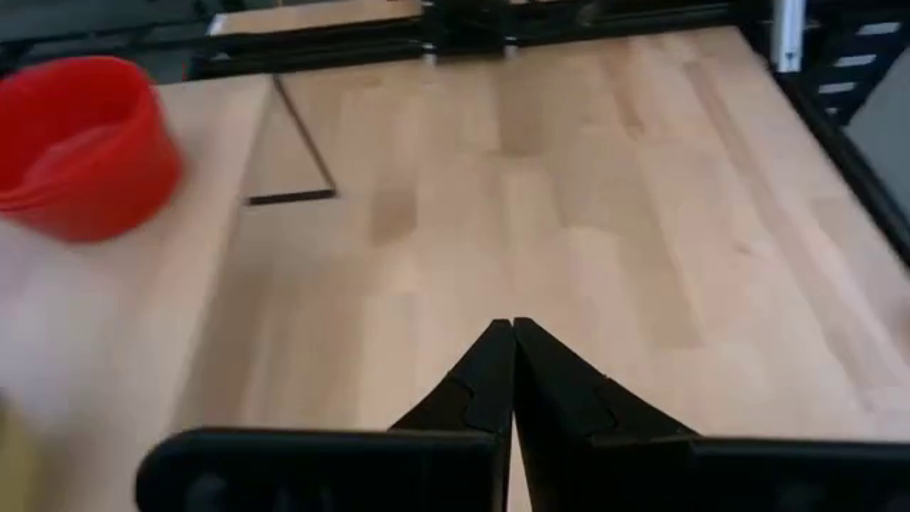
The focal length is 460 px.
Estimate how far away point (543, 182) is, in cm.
48.3
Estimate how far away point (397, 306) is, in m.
0.41
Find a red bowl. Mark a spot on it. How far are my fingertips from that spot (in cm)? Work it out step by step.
Where the fingertips would meet: pixel (501, 341), depth ≈ 11.0 cm
Red bowl: pixel (78, 142), depth ≈ 31.1 cm
Ahead = object depth − fingertip depth = 31.1 − 11.0 = 20.1 cm
Right of the fingertips ≈ -27.0 cm
Down from the fingertips ≈ -10.0 cm
Distance = √(ahead² + right² + down²) = √(20.1² + (-27.0)² + (-10.0)²) = 35.1 cm
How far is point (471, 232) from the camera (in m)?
0.45
